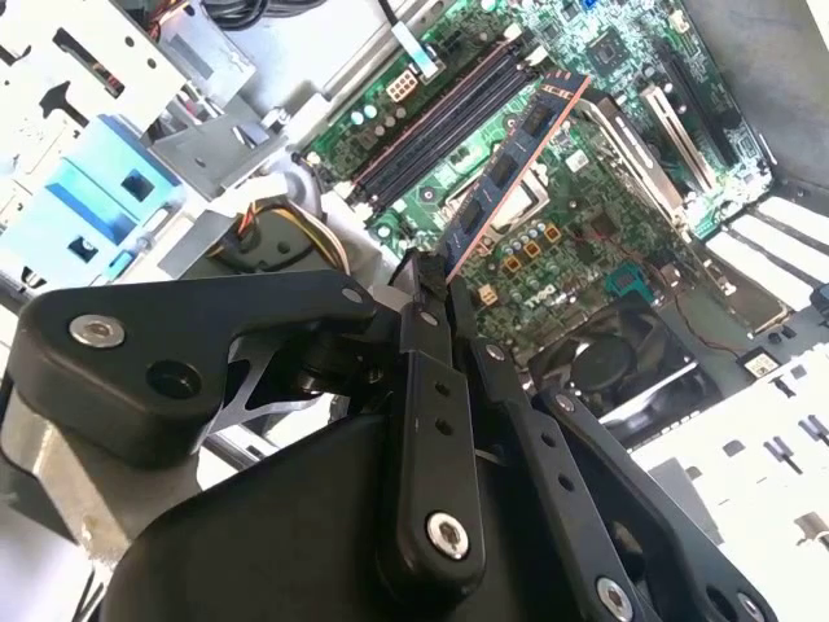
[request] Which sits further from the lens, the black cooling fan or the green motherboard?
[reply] The green motherboard.
